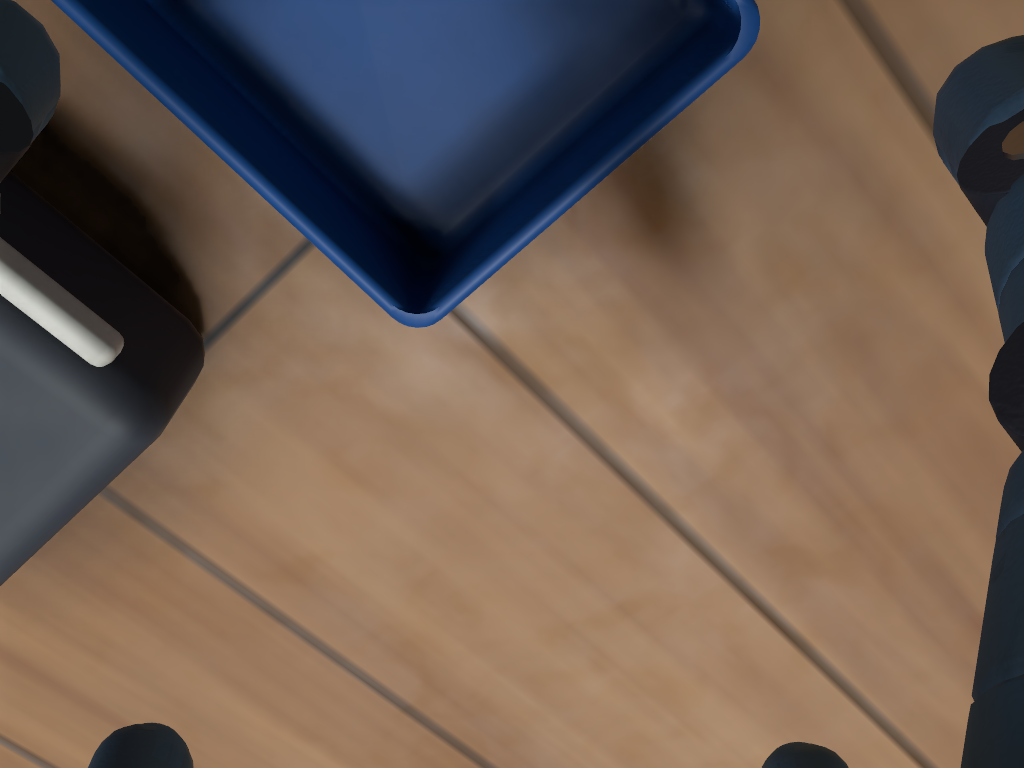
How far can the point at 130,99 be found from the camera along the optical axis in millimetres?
213

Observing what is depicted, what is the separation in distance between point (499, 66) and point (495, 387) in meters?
0.087

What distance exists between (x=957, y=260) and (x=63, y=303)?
0.217m

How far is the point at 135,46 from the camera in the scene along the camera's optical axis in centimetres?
17.7

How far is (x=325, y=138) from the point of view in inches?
8.39

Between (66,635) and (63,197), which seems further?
(66,635)

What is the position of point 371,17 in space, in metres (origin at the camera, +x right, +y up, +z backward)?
(-0.032, 0.083, -0.200)

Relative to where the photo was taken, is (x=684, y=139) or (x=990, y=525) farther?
(x=990, y=525)

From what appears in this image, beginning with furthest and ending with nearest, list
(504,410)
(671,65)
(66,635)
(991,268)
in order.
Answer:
(66,635), (504,410), (671,65), (991,268)

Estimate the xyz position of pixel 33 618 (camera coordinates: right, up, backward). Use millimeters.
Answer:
(-158, -77, -293)

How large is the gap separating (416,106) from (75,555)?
180mm

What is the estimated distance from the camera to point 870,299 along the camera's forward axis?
0.779 feet

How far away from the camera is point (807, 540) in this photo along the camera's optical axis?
277mm

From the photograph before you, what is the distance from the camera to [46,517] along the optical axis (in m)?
0.213

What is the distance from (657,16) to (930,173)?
0.264ft

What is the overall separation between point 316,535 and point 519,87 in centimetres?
14.9

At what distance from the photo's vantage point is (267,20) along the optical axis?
20.0 cm

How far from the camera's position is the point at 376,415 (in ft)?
0.837

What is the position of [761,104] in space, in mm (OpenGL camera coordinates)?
(60, 67, -213)

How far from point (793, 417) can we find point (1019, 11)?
114 millimetres

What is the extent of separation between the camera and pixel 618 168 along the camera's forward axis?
0.723 ft

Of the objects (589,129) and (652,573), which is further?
(652,573)

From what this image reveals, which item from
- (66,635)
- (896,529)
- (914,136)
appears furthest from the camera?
(66,635)
